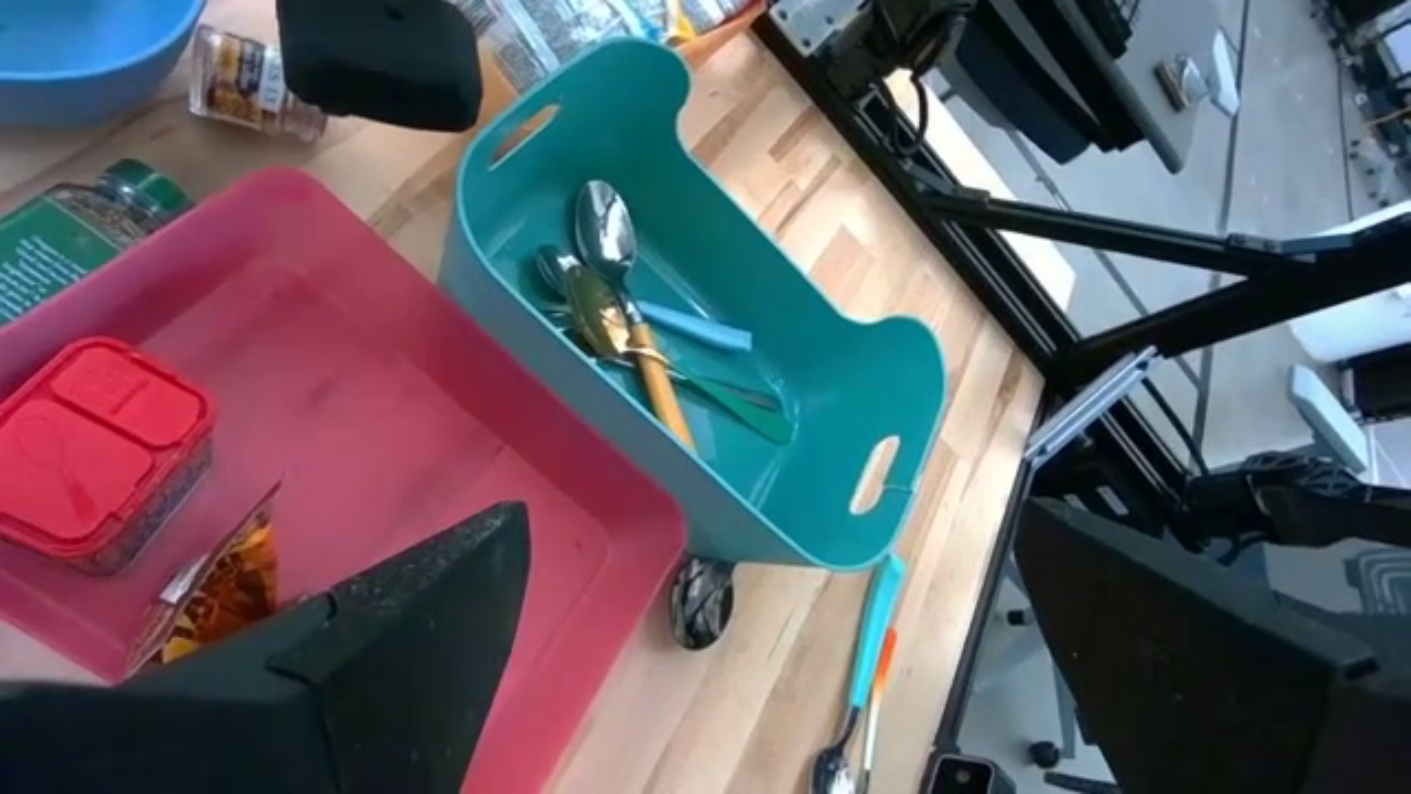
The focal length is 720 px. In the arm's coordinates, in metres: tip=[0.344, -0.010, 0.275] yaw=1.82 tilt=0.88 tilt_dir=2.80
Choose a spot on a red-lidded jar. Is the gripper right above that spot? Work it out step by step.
Red-lidded jar: pixel (98, 424)
Spot straight below the gripper: (394, 620)
Offset right in the picture ≈ -0.114 m
Offset up in the picture ≈ 0.053 m
Picture right, in the arm's axes = (cos(yaw), sin(yaw)) = (cos(1.82), sin(1.82)) = (-0.247, 0.969)
Picture up, in the arm's axes = (-sin(yaw), cos(yaw)) = (-0.969, -0.247)
Move = offset right × picture right + offset up × picture up = -0.114 × (-0.247, 0.969) + 0.053 × (-0.969, -0.247) = (-0.023, -0.124) m
Target = tip + move = (0.344, -0.010) + (-0.023, -0.124) = (0.321, -0.134) m
Distance to move = √((-0.023)² + (-0.124)²) = 0.126 m
Lined up (within 0.02 m)? 0.126 ≥ 0.02, so no
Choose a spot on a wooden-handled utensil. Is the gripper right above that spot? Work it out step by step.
Wooden-handled utensil: pixel (653, 380)
Spot straight below the gripper: (394, 620)
Offset right in the picture ≈ 0.125 m
Offset up in the picture ≈ 0.142 m
Picture right, in the arm's axes = (cos(yaw), sin(yaw)) = (cos(1.82), sin(1.82)) = (-0.247, 0.969)
Picture up, in the arm's axes = (-sin(yaw), cos(yaw)) = (-0.969, -0.247)
Move = offset right × picture right + offset up × picture up = 0.125 × (-0.247, 0.969) + 0.142 × (-0.969, -0.247) = (-0.168, 0.086) m
Target = tip + move = (0.344, -0.010) + (-0.168, 0.086) = (0.176, 0.076) m
Distance to move = √((-0.168)² + 0.086²) = 0.189 m
Lined up (within 0.02 m)? 0.189 ≥ 0.02, so no
